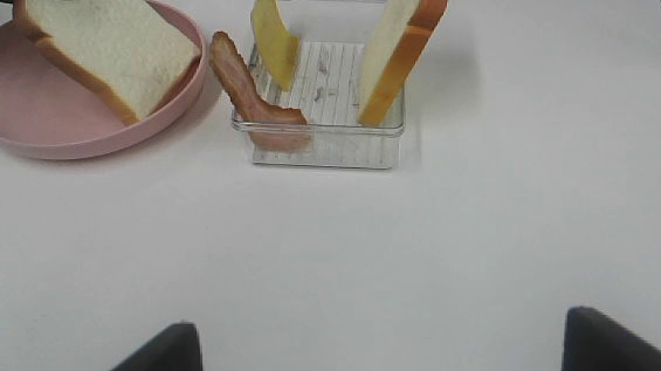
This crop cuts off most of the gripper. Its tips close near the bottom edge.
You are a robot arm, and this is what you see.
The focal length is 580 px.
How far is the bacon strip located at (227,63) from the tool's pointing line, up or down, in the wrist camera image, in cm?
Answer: The vertical component of the bacon strip located at (227,63)'s offset from the gripper axis, in the wrist image, is 1.4 cm up.
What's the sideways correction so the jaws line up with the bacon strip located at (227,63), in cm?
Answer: The side offset from the fingertips to the bacon strip located at (227,63) works out to 10.2 cm left.
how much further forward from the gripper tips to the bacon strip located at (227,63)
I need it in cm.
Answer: Moving straight along its axis, the tool tip reaches the level of the bacon strip located at (227,63) after 34.7 cm.
